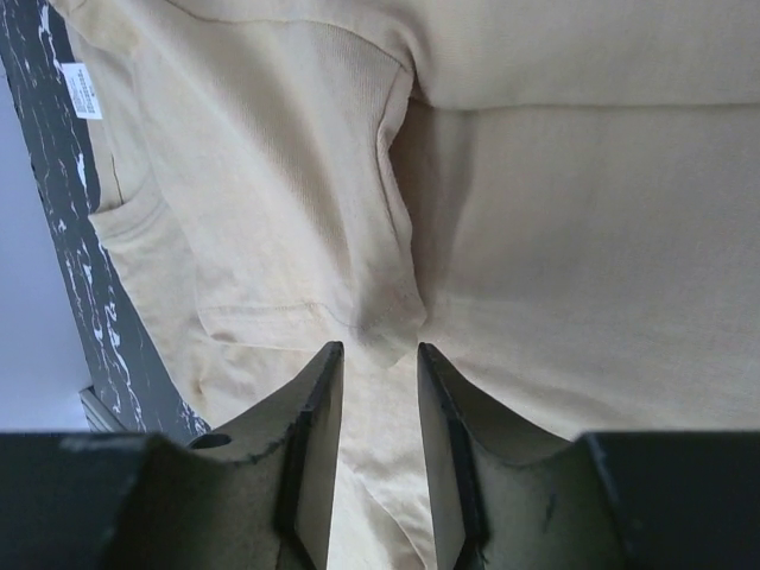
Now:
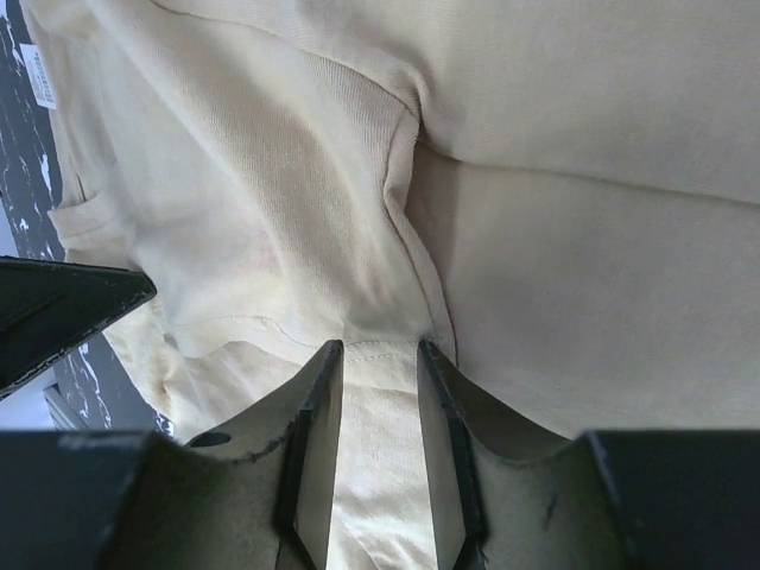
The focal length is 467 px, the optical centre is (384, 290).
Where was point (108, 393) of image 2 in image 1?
[138, 383]
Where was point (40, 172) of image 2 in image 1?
[77, 171]
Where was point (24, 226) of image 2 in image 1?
[62, 227]
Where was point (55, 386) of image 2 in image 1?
[90, 388]
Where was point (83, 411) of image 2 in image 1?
[116, 406]
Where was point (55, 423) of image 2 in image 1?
[89, 423]
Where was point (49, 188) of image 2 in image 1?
[84, 185]
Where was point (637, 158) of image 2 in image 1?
[604, 80]
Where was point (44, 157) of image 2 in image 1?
[80, 156]
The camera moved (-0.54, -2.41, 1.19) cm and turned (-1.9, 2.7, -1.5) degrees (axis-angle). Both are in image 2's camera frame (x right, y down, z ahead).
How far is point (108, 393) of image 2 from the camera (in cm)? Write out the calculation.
Match in image 1: (138, 383)
Lens distortion: small
With the camera's turn undone = (138, 383) rotated by (1.9, -2.7, 1.5) degrees = (108, 362)
Shift in y = 362 - 393 = -31 px
Pixels from centre = 362 - 290 = 72 px
Depth = (focal length · move down - pixels from centre · move ahead) / shift = (467 · (-2.41) - 72 · 1.19) / (-31) = (-1125.47 - 85.68) / (-31) = -1211.15 / (-31) = 39.1 cm
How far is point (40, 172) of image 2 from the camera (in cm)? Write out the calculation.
Match in image 1: (77, 171)
Lens distortion: small
With the camera's turn undone = (77, 171) rotated by (1.9, -2.7, 1.5) degrees = (45, 141)
Shift in y = 141 - 172 = -31 px
Pixels from centre = 141 - 290 = -149 px
Depth = (focal length · move down - pixels from centre · move ahead) / shift = (467 · (-2.41) - (-149) · 1.19) / (-31) = (-1125.47 - (-177.31)) / (-31) = -948.16 / (-31) = 30.6 cm
